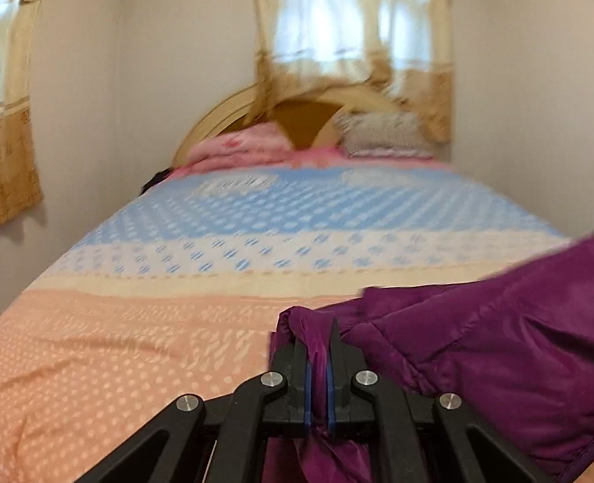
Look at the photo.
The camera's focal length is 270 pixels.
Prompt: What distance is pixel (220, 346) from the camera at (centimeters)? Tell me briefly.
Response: From the lens, pixel (220, 346) is about 29.1 cm away.

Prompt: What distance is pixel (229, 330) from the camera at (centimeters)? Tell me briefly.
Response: From the lens, pixel (229, 330) is about 31.7 cm away.

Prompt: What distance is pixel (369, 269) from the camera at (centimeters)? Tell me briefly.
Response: From the lens, pixel (369, 269) is about 41.8 cm away.

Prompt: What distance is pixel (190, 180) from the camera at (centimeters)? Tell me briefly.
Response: From the lens, pixel (190, 180) is about 112.6 cm away.

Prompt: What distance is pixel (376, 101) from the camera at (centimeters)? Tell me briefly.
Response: From the lens, pixel (376, 101) is about 151.3 cm away.

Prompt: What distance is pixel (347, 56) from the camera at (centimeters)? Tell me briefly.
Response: From the lens, pixel (347, 56) is about 137.7 cm away.

